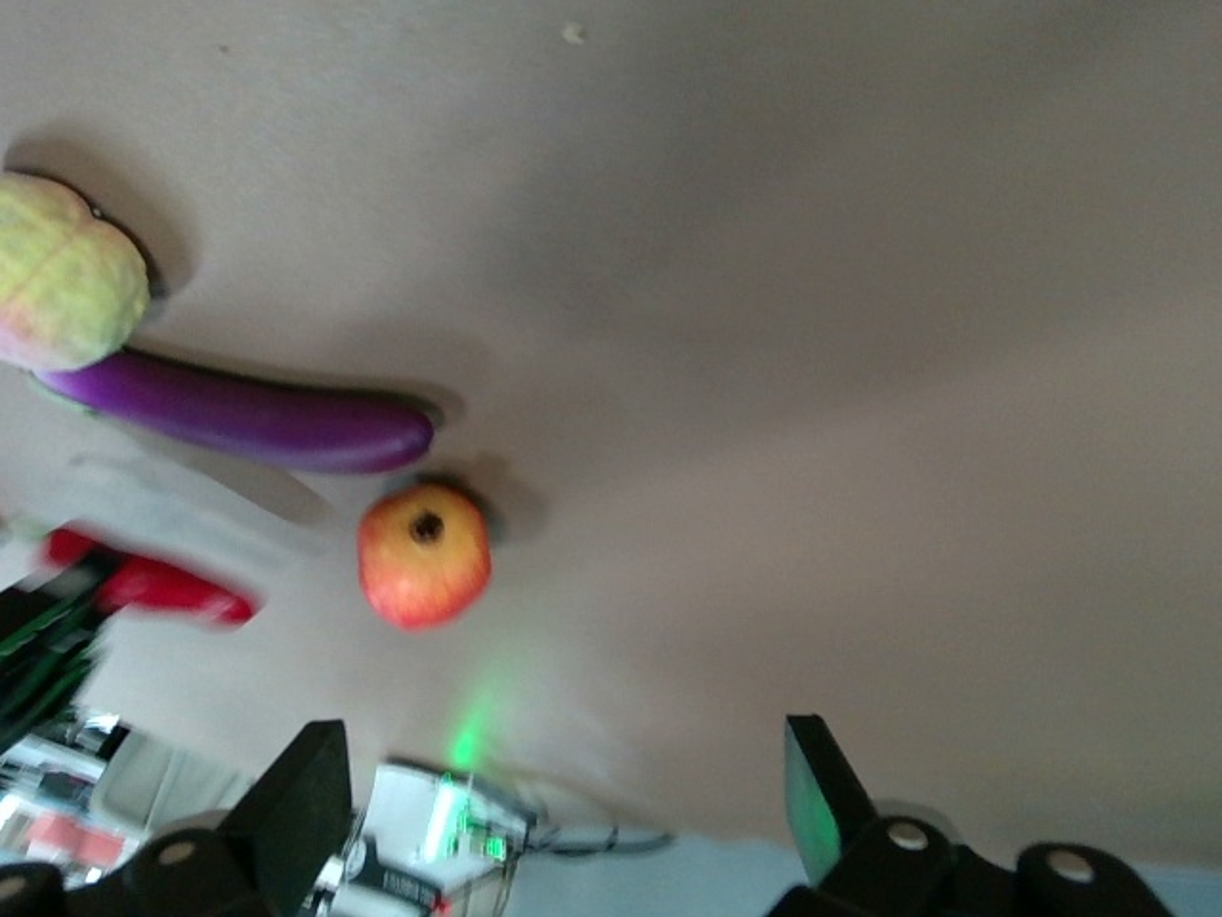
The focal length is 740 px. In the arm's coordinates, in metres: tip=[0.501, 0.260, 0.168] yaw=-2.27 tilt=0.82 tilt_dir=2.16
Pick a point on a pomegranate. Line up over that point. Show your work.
Pomegranate: pixel (424, 554)
Going straight down, the gripper lands at: (710, 274)
Offset right in the picture ≈ -0.122 m
Offset up in the picture ≈ -0.159 m
Picture right, in the arm's axes = (cos(yaw), sin(yaw)) = (cos(-2.27), sin(-2.27)) = (-0.644, -0.765)
Picture up, in the arm's axes = (-sin(yaw), cos(yaw)) = (0.765, -0.644)
Move = offset right × picture right + offset up × picture up = -0.122 × (-0.644, -0.765) + (-0.159) × (0.765, -0.644) = (-0.043, 0.196) m
Target = tip + move = (0.501, 0.260) + (-0.043, 0.196) = (0.458, 0.456) m
Length of the move = √((-0.043)² + 0.196²) = 0.201 m
Lined up before the move (within 0.02 m)? 0.201 ≥ 0.02, so no
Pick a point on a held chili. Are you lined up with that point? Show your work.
Held chili: pixel (155, 583)
Going straight down, the gripper lands at: (710, 274)
Offset right in the picture ≈ -0.343 m
Offset up in the picture ≈ -0.273 m
Picture right, in the arm's axes = (cos(yaw), sin(yaw)) = (cos(-2.27), sin(-2.27)) = (-0.644, -0.765)
Picture up, in the arm's axes = (-sin(yaw), cos(yaw)) = (0.765, -0.644)
Move = offset right × picture right + offset up × picture up = -0.343 × (-0.644, -0.765) + (-0.273) × (0.765, -0.644) = (0.012, 0.438) m
Target = tip + move = (0.501, 0.260) + (0.012, 0.438) = (0.513, 0.698) m
Length of the move = √(0.012² + 0.438²) = 0.438 m
Lined up (within 0.02 m)? 0.438 ≥ 0.02, so no
